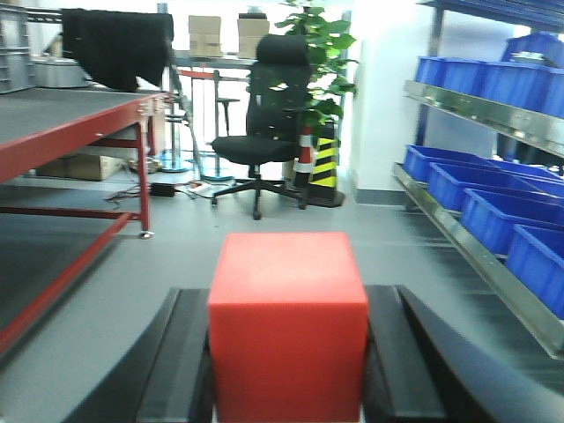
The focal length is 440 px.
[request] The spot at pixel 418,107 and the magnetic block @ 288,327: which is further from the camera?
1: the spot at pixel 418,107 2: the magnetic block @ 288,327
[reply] 1
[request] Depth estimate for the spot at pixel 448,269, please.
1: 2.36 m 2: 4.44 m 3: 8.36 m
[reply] 1
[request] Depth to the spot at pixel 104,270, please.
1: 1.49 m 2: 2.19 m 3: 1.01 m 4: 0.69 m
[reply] 2
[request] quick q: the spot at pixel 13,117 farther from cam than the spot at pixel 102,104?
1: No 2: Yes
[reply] 1
